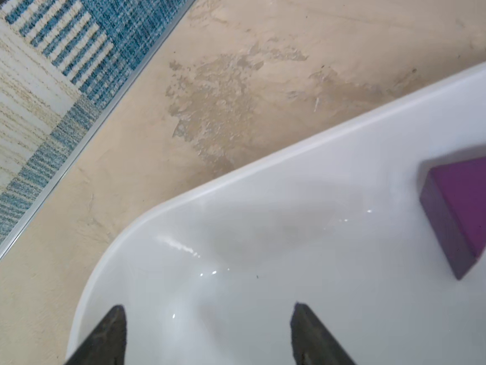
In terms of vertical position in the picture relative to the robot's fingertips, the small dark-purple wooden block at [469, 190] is further up.
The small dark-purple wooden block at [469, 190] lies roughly 0.12 meters from the fingertips.
